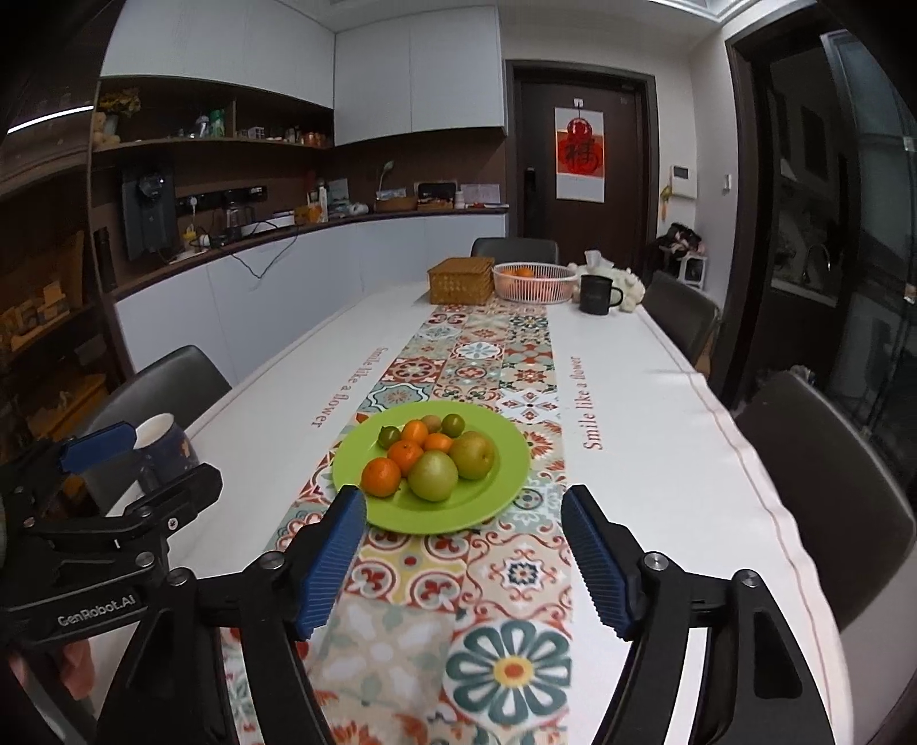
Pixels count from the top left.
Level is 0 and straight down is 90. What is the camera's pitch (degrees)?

27°

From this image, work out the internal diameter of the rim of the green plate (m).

0.194 m

